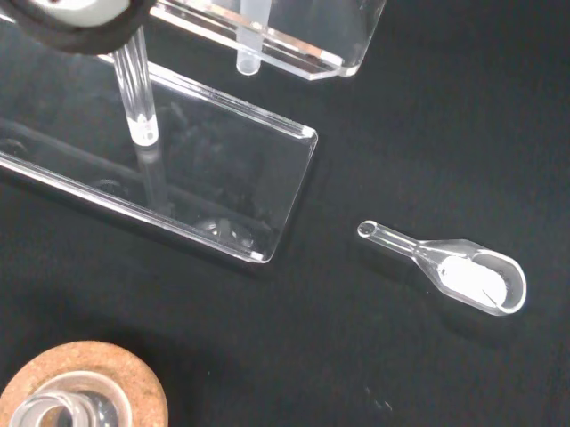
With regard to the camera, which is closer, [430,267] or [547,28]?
[430,267]

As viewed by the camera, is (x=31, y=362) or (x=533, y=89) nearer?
(x=31, y=362)

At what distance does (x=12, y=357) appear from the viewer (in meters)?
0.285

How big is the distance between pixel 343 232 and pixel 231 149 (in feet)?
0.286

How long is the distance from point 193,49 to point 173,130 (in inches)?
2.45

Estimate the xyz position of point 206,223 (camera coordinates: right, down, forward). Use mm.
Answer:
(-48, 6, 323)

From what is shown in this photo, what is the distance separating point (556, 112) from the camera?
390 mm

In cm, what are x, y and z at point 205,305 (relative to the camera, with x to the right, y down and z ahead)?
(-4.7, 5.2, 30.9)

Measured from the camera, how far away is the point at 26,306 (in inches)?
11.60

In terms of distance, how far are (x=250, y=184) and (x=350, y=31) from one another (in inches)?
7.24

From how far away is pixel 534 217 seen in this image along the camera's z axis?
360mm

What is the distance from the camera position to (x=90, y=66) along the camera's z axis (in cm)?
34.4

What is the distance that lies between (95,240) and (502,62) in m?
0.305

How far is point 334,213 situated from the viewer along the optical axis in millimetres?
339

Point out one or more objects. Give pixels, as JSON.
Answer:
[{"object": "clear stand", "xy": [223, 191]}]

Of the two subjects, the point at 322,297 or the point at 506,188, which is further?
the point at 506,188

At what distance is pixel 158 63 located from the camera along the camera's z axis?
35.4cm

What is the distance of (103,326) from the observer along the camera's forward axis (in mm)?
297
